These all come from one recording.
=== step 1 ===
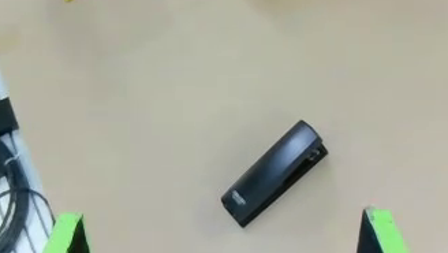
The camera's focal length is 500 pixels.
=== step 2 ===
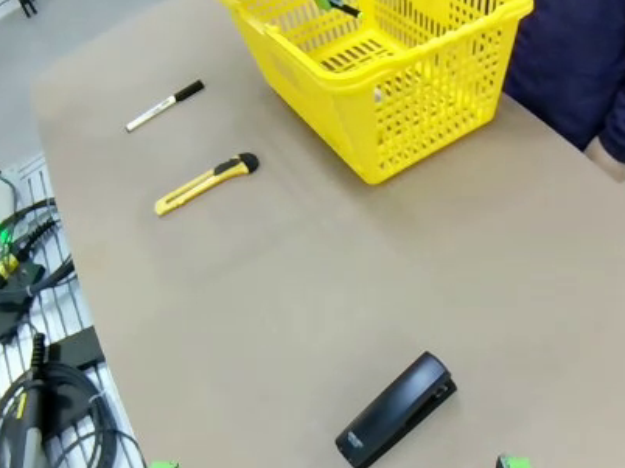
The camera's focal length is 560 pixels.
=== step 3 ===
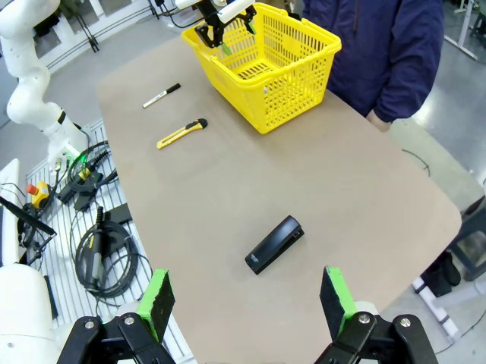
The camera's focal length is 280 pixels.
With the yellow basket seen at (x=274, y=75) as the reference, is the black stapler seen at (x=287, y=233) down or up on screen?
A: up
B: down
B

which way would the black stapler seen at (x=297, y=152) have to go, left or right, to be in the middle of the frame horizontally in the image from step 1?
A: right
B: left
B

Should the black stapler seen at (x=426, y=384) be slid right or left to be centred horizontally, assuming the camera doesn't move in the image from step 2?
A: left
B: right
A

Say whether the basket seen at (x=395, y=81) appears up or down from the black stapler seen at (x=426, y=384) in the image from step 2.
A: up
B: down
A

